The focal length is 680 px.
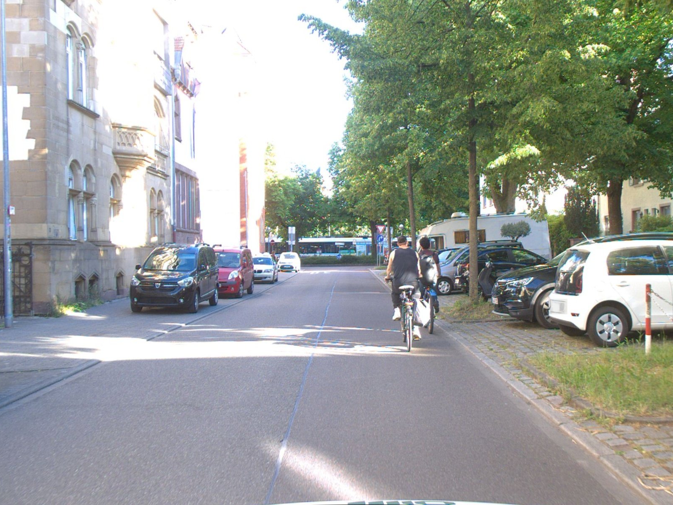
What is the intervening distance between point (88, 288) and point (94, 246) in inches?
51.4

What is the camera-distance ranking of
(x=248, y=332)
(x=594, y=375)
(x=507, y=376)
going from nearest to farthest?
(x=594, y=375), (x=507, y=376), (x=248, y=332)

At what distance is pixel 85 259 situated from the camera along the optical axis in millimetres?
19251

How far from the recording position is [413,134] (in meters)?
26.4

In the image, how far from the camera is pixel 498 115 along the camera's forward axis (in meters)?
16.3

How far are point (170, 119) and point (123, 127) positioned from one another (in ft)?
26.3

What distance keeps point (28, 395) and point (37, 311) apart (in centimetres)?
1002

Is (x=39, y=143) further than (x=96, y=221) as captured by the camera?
No

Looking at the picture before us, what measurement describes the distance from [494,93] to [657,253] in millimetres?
5282

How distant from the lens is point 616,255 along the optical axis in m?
10.0

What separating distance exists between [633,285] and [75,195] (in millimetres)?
15182

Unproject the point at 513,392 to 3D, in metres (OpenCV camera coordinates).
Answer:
(1.97, 1.48, 7.49)

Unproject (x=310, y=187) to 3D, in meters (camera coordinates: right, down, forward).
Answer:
(-2.79, -6.65, 73.17)

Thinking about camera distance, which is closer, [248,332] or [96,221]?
[248,332]

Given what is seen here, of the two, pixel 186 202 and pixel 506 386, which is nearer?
pixel 506 386

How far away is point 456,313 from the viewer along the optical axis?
1567 centimetres

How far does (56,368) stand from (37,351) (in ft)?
6.26

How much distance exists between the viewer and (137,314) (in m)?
17.7

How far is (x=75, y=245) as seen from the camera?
18514 millimetres

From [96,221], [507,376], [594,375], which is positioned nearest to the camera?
[594,375]

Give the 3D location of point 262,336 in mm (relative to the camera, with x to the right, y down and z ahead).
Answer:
(-1350, 1464, 12507)

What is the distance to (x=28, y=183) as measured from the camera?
17.2m

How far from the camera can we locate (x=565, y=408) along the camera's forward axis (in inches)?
256
